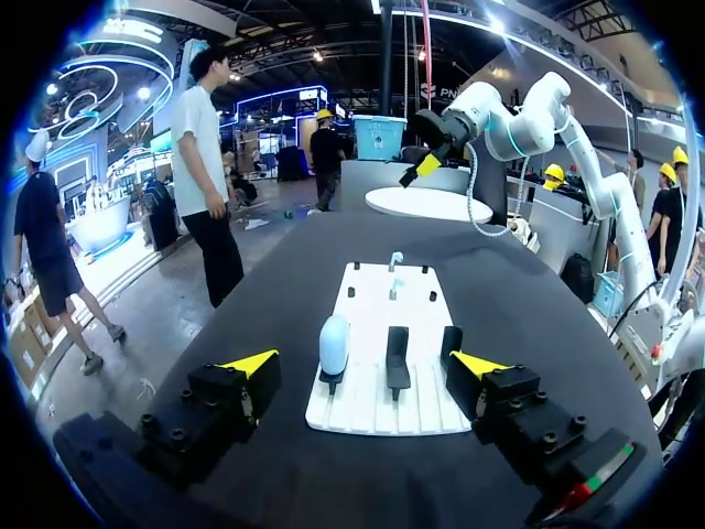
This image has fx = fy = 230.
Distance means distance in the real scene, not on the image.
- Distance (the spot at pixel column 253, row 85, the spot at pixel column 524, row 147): 7.0 m
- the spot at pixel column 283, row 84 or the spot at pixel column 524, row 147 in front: The spot at pixel column 524, row 147
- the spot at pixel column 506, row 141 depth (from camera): 0.4 m
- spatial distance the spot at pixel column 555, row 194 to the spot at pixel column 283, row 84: 6.4 m
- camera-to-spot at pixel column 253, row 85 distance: 4.3 m
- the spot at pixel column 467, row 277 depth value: 0.4 m
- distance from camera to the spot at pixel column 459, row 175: 1.4 m
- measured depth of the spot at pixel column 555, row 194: 1.4 m
